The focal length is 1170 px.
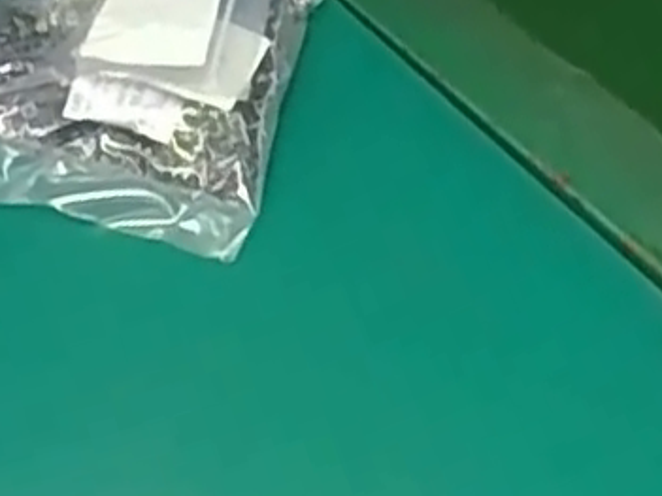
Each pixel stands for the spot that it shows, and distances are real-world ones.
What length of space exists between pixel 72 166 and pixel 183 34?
7.0cm

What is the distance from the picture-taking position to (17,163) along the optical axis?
0.44 m

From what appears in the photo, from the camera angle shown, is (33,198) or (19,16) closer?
(33,198)

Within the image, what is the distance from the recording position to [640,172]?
46.9 cm

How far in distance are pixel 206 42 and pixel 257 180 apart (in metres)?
0.06

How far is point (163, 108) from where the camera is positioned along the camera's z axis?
1.477 ft

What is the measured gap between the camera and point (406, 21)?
552mm

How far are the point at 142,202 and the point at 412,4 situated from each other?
193 mm

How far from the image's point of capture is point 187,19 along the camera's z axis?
46.9 cm

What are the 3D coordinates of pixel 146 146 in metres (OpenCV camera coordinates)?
(-0.071, -0.040, 0.446)

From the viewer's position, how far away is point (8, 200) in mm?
437

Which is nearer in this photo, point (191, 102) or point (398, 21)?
point (191, 102)

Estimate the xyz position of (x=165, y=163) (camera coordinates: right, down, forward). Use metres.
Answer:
(-0.064, -0.033, 0.446)

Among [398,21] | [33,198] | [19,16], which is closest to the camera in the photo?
[33,198]

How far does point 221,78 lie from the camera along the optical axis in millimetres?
453

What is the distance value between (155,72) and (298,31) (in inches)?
3.76

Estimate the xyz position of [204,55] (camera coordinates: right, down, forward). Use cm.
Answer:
(-5.0, -7.6, 45.7)

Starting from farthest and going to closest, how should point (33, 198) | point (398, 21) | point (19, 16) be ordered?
point (398, 21) → point (19, 16) → point (33, 198)

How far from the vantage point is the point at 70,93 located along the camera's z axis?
1.478 feet

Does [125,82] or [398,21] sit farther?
[398,21]

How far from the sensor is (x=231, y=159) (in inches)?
17.73

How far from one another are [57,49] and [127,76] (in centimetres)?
3.4
